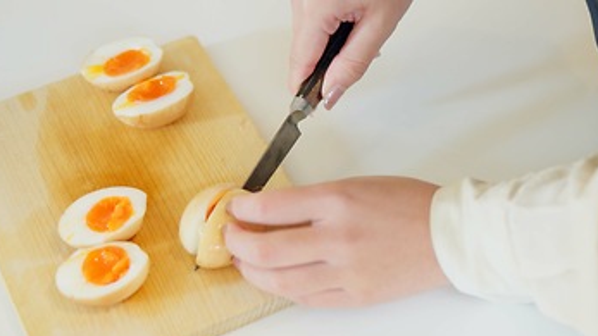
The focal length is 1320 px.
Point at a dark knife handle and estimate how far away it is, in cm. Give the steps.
Position in the image: (323, 66)
Opposite edges: (305, 100), (347, 23)
Size in pixels = √((347 - 305)² + (100 - 23)²) = 88 px
True size ≈ 5.4 cm
Depth = focal length · true size / size in pixels = 1320 · 5.4 / 88 = 81.0 cm
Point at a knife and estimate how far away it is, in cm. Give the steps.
Position in the image: (297, 112)
Opposite edges: (252, 192), (348, 23)
Size in pixels = √((348 - 252)² + (192 - 23)²) = 194 px
True size ≈ 11.8 cm
Depth = focal length · true size / size in pixels = 1320 · 11.8 / 194 = 80.3 cm
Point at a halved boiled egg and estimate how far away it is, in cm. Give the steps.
Position in the image: (104, 273)
Opposite edges: (57, 285), (149, 262)
Size in pixels = √((149 - 57)² + (285 - 262)²) = 95 px
True size ≈ 5.3 cm
Depth = focal length · true size / size in pixels = 1320 · 5.3 / 95 = 73.6 cm
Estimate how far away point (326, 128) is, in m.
0.849
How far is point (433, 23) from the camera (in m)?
0.918
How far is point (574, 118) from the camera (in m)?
0.851
